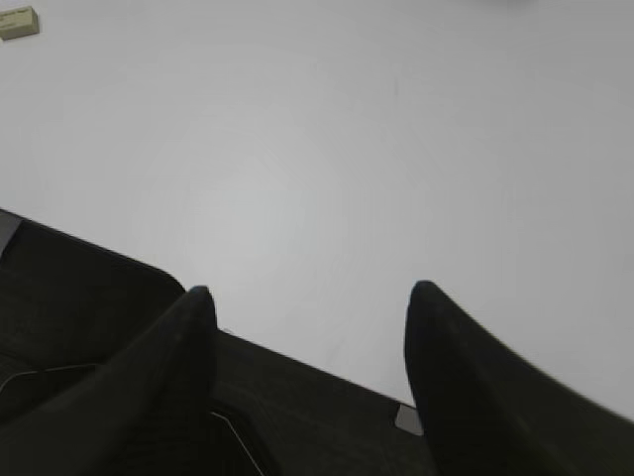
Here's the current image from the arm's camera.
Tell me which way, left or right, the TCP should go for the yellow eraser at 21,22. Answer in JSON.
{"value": "left"}
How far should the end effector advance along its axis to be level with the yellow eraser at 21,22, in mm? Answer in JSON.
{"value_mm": 346}
